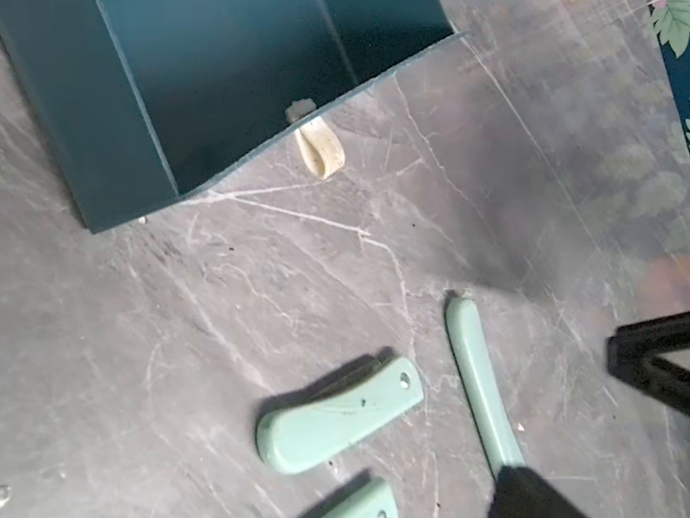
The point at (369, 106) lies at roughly 33.0 cm from the camera.
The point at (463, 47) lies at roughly 42.7 cm from the camera.
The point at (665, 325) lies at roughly 27.1 cm from the camera.
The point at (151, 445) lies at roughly 20.1 cm from the camera.
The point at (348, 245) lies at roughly 29.5 cm from the camera.
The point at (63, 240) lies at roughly 18.6 cm from the camera.
